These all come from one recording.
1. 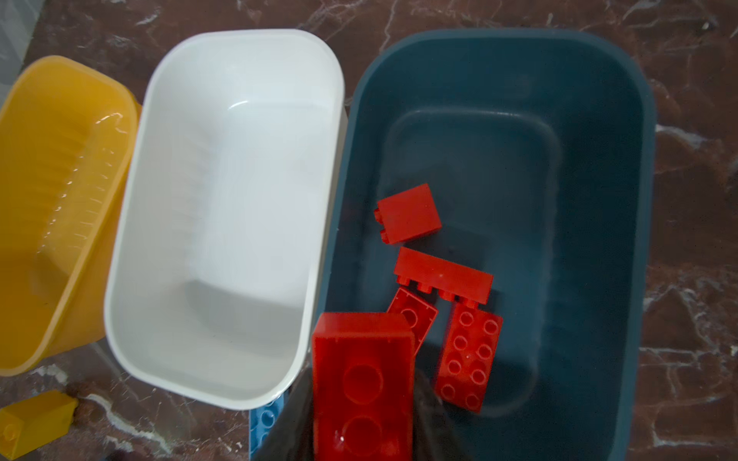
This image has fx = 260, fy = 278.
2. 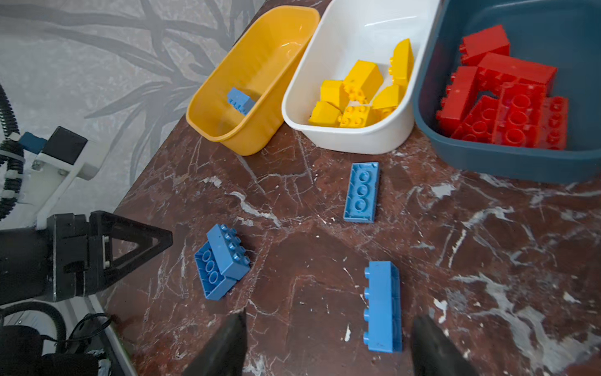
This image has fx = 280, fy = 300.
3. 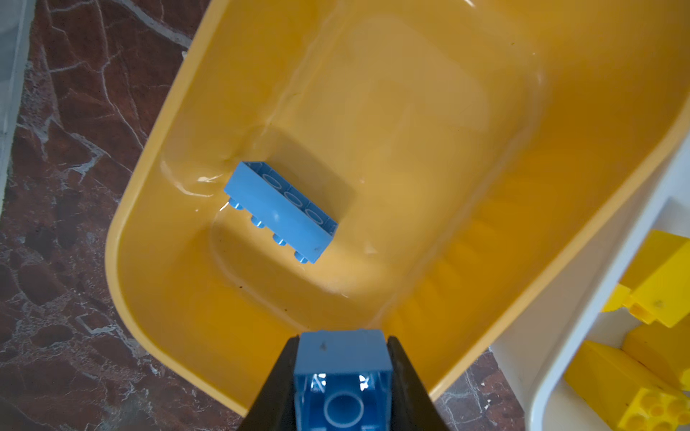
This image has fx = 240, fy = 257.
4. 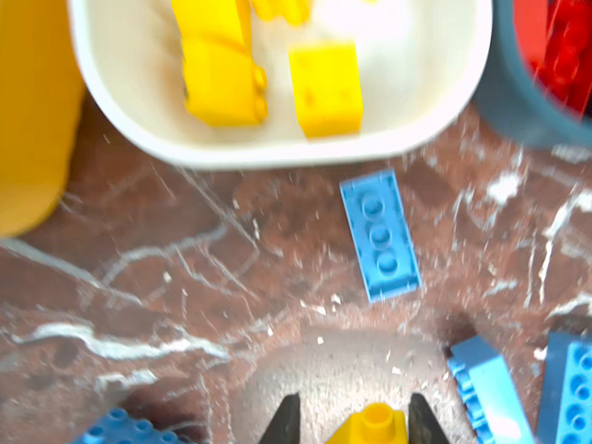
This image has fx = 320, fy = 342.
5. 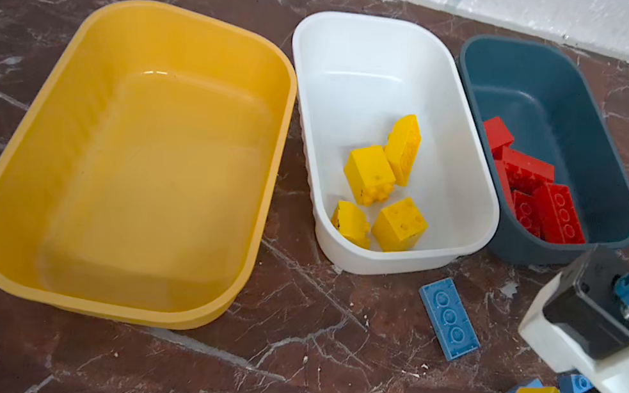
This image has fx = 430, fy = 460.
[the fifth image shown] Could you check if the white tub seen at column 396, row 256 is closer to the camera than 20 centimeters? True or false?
False
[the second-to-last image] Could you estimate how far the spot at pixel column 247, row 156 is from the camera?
13.4 centimeters
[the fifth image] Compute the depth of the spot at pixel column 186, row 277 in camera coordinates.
35.3 centimeters
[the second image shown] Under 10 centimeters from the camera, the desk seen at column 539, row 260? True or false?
False
